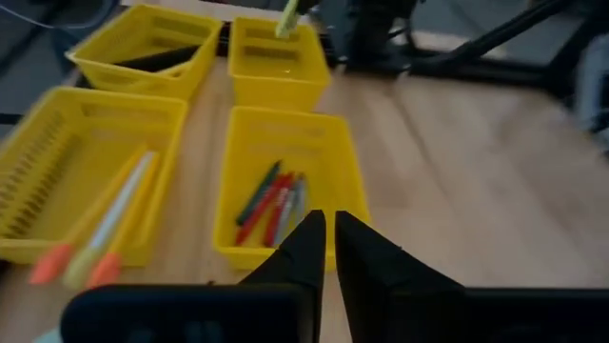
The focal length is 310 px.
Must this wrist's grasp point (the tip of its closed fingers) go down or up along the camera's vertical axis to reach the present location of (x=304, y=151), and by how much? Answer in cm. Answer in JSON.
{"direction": "up", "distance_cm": 4.4}

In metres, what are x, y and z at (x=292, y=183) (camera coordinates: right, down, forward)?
(-0.014, 0.009, 0.309)

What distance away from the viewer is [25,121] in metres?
0.234

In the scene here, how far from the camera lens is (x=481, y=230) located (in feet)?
1.071

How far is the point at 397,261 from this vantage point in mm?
68

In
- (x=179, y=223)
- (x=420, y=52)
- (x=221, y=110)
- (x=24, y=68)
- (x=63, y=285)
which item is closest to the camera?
(x=63, y=285)

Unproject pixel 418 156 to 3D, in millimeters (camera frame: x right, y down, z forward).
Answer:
(140, -22, 384)

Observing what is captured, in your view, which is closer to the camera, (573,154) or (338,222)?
(338,222)

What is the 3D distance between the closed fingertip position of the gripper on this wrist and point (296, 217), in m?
0.179

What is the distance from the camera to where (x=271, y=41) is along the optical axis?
0.446m

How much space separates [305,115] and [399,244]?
154 mm

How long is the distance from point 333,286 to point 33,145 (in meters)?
0.263

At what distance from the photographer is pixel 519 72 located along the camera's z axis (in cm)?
57.2

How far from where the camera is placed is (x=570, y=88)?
0.546 meters

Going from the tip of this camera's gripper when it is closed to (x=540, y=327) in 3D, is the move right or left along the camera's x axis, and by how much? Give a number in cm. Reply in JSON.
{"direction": "right", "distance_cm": 1.8}

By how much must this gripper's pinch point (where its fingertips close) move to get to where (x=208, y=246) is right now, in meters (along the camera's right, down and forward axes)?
(-0.091, 0.041, 0.147)

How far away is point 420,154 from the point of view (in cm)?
38.8

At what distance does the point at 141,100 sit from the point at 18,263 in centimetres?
15.4

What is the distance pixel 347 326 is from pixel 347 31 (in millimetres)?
439

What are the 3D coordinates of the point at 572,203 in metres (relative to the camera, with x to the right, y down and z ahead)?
(0.334, 0.037, 0.383)

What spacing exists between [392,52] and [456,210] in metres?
0.292

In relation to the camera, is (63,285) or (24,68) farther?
(24,68)

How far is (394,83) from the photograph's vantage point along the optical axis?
0.491 metres

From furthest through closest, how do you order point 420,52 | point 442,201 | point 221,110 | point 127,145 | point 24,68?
point 24,68 > point 420,52 > point 221,110 > point 442,201 > point 127,145

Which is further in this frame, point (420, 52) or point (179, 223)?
point (420, 52)

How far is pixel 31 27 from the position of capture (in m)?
1.789

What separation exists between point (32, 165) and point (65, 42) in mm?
215
